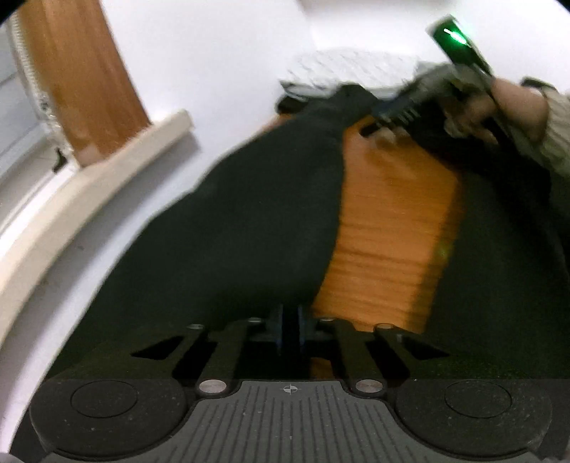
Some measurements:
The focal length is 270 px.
**What is the depth value of the point at (342, 62)?
[A] 84.9 cm [B] 47.6 cm**
B

**How far apart, point to point, are the point at (174, 414) and the point at (106, 147)?
[A] 6.0 cm [B] 28.0 cm [C] 12.9 cm**
B

**What's the as-the-crow-flies distance from the point at (230, 64) to the point at (342, 62)?
[A] 25.7 cm [B] 48.8 cm**
A

